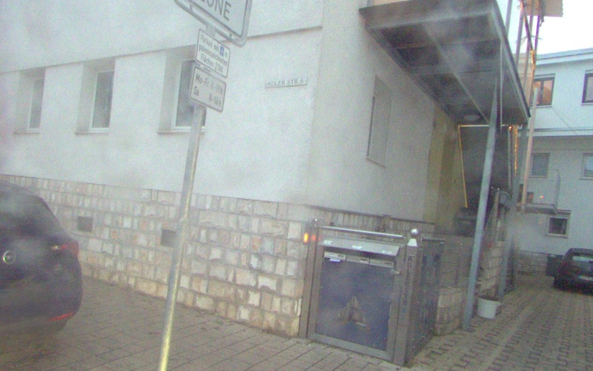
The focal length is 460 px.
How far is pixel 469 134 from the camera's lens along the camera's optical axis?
11.6m

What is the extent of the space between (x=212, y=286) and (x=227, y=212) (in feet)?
3.07

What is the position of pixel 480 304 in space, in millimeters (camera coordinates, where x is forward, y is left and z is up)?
(8633, -3273, -2075)

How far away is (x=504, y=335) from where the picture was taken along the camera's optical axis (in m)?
7.31

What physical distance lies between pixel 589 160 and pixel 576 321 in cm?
1488

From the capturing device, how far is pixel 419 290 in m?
4.92

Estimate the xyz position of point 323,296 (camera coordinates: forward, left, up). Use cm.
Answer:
(563, -32, -130)

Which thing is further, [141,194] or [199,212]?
[141,194]

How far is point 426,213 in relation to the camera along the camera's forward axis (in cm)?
985

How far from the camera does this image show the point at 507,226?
12.4m

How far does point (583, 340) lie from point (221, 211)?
20.7ft

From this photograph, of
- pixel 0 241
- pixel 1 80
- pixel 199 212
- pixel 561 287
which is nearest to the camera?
pixel 0 241

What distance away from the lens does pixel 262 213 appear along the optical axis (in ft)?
18.3

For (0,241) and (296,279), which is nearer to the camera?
(0,241)

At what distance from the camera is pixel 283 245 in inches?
211

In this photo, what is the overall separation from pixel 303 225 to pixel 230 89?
7.34ft

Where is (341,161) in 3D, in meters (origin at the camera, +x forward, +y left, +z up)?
(6.03, -0.56, 0.29)

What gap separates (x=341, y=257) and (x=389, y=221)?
2358mm

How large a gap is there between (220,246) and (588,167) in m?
22.0

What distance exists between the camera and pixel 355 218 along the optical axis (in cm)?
653

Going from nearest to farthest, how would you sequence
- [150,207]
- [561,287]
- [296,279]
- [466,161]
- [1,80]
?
[296,279], [150,207], [1,80], [466,161], [561,287]

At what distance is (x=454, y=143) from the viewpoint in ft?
38.4

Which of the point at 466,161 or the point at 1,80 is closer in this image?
the point at 1,80
